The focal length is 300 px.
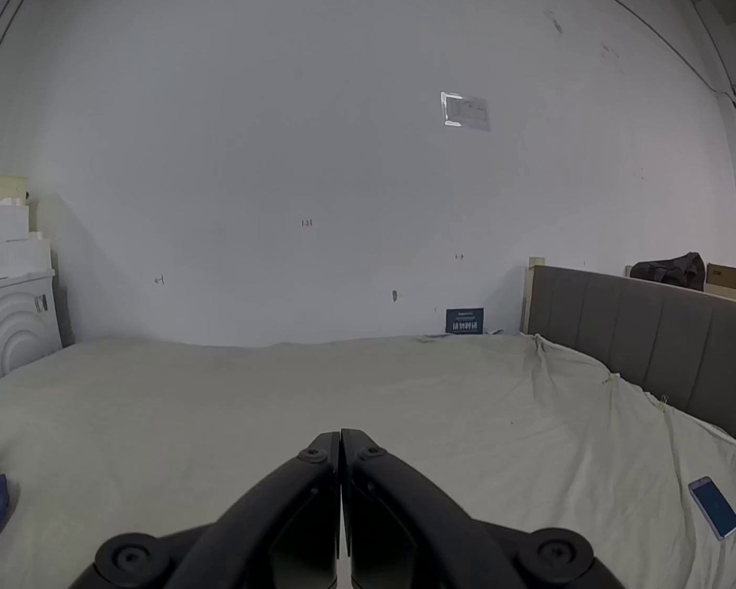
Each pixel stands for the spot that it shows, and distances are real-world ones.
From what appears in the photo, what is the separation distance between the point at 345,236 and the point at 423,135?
0.526 meters

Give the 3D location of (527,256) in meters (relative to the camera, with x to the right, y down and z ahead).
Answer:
(0.721, -0.173, 1.229)

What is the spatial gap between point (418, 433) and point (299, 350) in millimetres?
587

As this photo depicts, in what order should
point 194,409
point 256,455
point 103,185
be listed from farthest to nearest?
1. point 103,185
2. point 194,409
3. point 256,455

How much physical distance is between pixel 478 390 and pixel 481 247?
27.03 inches

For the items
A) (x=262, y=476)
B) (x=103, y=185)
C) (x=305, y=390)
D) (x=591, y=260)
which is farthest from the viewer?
(x=591, y=260)

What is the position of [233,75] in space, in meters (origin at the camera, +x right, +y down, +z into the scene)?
(-0.540, -0.927, 0.950)

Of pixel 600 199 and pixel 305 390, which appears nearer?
pixel 305 390

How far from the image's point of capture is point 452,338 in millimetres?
1110

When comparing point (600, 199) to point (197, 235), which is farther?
point (600, 199)

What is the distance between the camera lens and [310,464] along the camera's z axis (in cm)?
7.7

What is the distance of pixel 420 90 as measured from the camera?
106.2 cm

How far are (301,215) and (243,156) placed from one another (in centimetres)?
34.1

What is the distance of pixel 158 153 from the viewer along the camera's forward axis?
96.2 centimetres

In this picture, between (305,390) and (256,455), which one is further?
(305,390)

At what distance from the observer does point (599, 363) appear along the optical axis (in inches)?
27.64

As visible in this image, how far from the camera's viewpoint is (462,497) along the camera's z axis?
0.374 meters

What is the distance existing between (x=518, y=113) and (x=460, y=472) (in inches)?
56.80

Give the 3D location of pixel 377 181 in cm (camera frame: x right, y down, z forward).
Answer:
(4.0, -43.3, 110.4)

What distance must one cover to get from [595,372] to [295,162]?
1233 mm

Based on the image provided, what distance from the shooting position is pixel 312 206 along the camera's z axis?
108.7 cm

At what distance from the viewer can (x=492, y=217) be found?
118.2cm

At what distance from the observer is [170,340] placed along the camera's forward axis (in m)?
1.082
